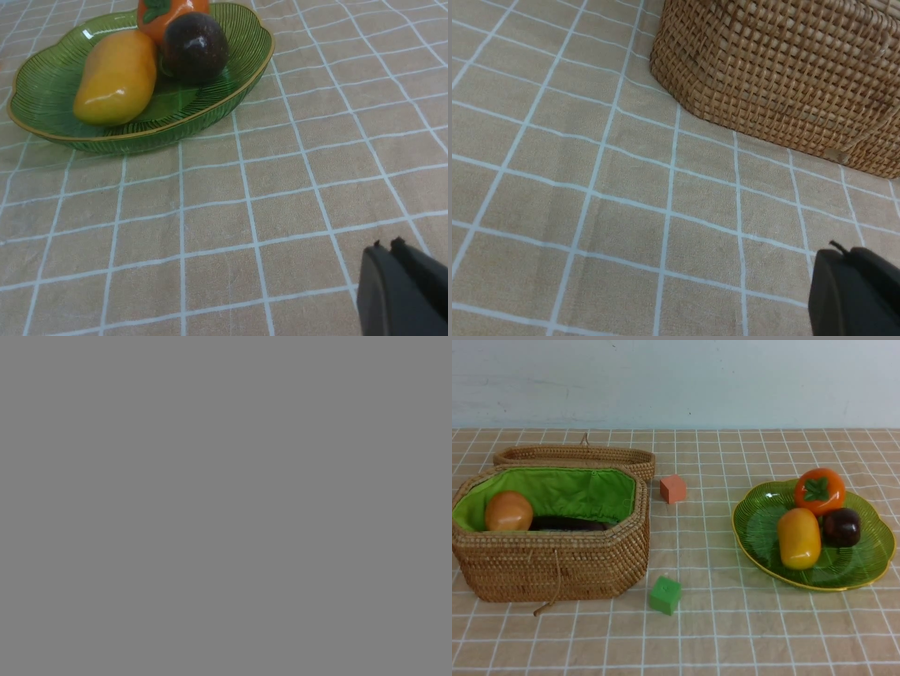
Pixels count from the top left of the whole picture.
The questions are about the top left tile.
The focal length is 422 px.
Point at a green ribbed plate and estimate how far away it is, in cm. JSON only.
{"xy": [51, 84], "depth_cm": 44.3}
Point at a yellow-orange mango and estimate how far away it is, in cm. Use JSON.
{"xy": [116, 77], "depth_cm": 36.0}
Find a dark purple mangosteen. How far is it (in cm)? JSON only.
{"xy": [195, 46], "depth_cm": 37.7}
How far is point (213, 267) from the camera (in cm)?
26.4
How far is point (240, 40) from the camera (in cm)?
43.9
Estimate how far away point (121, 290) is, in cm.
26.3
